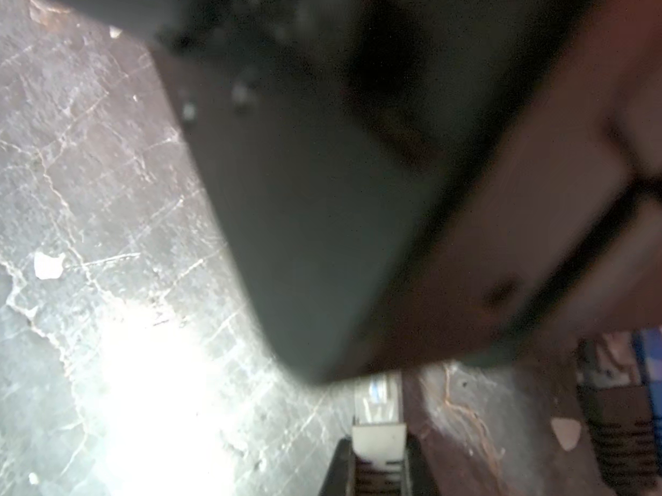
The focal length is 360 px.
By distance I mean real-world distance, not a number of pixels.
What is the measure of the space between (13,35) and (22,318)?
9.1 cm

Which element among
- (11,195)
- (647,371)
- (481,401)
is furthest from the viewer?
(11,195)

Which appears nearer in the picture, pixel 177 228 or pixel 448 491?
pixel 448 491

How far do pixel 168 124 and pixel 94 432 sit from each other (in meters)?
0.088

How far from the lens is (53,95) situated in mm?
130

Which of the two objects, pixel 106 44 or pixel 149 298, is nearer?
pixel 149 298

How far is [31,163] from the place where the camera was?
0.125 metres

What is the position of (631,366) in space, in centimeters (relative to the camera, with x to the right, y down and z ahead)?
(7.4, 2.8, 8.1)

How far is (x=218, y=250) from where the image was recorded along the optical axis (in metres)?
0.116

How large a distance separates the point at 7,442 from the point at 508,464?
13.6cm

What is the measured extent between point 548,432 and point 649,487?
0.024 metres

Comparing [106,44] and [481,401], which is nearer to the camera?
[481,401]

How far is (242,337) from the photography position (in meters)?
0.110

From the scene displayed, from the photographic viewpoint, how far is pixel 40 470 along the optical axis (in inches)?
4.13

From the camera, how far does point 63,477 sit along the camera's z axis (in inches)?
4.10

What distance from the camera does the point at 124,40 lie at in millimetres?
135

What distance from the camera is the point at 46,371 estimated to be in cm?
11.1

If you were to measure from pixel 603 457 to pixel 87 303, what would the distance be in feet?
0.478

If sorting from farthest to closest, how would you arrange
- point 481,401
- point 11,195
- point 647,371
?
point 11,195, point 481,401, point 647,371

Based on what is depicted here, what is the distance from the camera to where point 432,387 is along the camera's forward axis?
0.104 meters

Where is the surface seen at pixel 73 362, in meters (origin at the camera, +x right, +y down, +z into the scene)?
(-0.071, 0.030, 0.111)

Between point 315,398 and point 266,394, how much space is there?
14 mm

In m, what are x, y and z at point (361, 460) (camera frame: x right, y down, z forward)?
(0.008, 0.048, 0.088)
